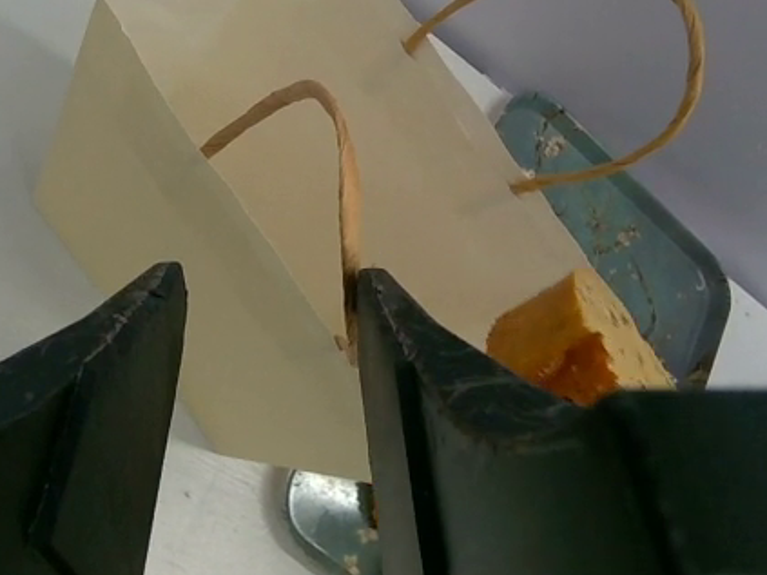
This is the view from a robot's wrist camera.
required lateral move for the brown-crusted slice at (x=570, y=332): Right.
lens-to-brown-crusted slice at (x=570, y=332) distance: 15.7 cm.
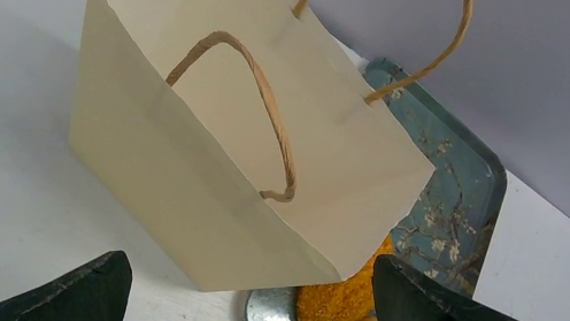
required lateral move for the orange oval loaf at (x=339, y=299): Right.
lens-to-orange oval loaf at (x=339, y=299) distance: 50.9 cm.
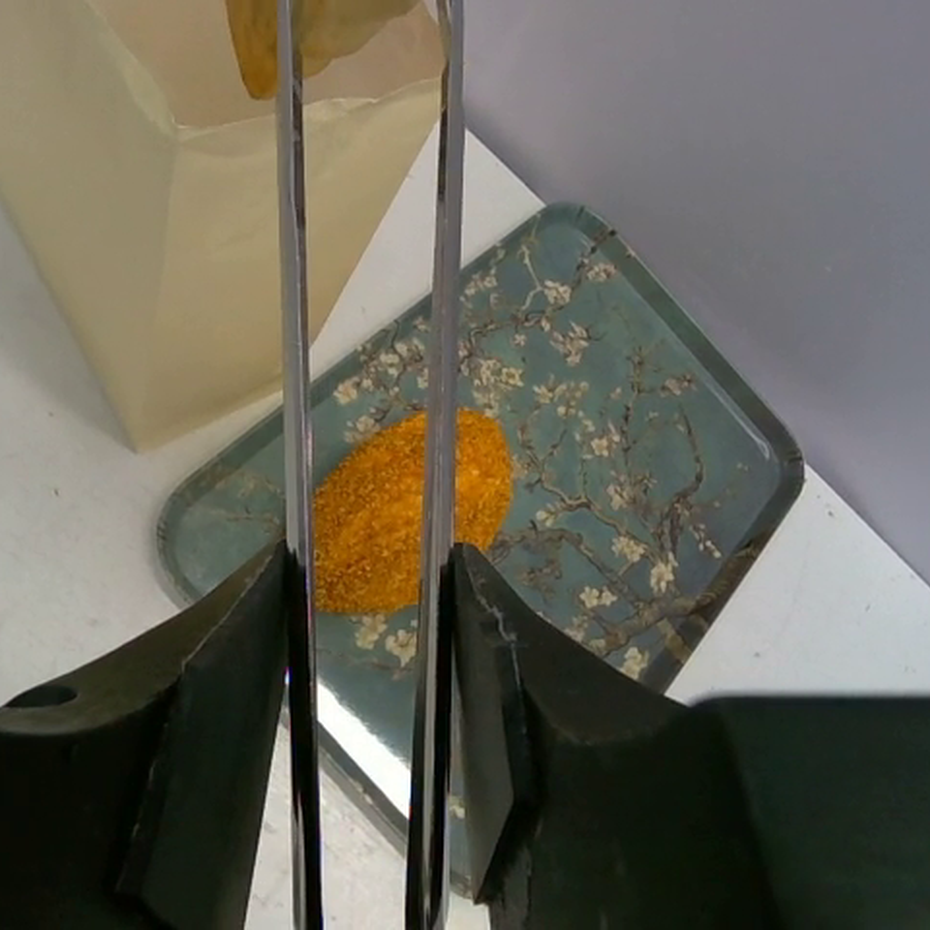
lens-to-big orange oval loaf at (x=402, y=504) distance: 43.1 cm.
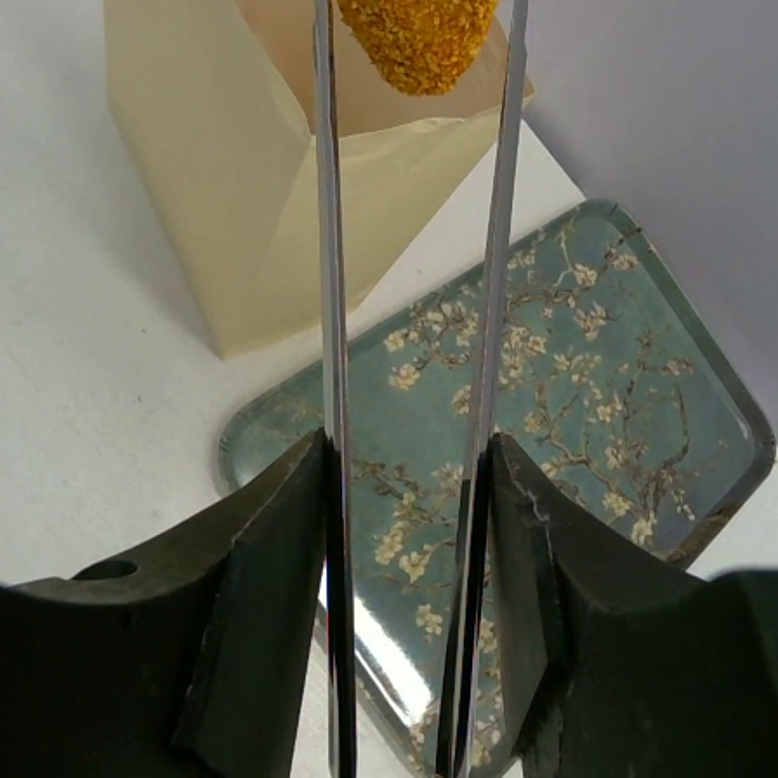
lens-to-cream paper bag at (x=230, y=171) distance: 31.5 cm.
